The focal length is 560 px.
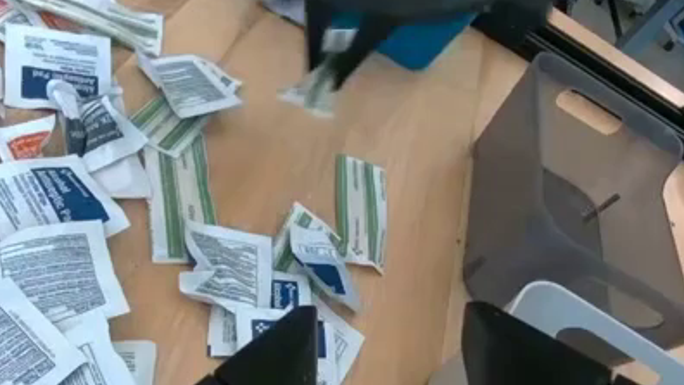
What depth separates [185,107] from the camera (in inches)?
12.57

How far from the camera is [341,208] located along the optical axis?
339mm

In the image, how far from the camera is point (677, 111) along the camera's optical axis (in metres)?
0.65

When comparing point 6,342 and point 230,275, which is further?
point 230,275

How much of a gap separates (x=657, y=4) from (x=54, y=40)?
235.7 centimetres

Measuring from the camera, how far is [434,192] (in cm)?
39.1

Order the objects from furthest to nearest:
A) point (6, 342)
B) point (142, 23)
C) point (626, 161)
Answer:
point (626, 161), point (142, 23), point (6, 342)

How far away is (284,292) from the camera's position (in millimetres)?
275

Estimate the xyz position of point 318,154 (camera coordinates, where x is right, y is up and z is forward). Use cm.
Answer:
(-1.5, 2.4, 36.1)

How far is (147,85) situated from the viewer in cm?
33.0

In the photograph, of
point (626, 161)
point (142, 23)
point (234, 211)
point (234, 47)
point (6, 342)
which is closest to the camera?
point (6, 342)

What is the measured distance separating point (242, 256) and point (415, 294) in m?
0.11

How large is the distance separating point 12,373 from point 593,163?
0.43 metres

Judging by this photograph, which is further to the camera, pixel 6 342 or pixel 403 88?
pixel 403 88

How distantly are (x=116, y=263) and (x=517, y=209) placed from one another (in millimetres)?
213

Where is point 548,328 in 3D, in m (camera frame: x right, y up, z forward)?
(0.098, -0.065, 0.263)

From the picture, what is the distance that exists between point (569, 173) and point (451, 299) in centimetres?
19.9

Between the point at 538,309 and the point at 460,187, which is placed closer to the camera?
the point at 538,309

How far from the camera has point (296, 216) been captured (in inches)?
12.18

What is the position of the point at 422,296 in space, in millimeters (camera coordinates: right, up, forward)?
(47, -61, 325)

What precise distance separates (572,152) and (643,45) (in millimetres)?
2085

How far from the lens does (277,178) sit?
0.33m

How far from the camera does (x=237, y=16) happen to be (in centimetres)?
41.2
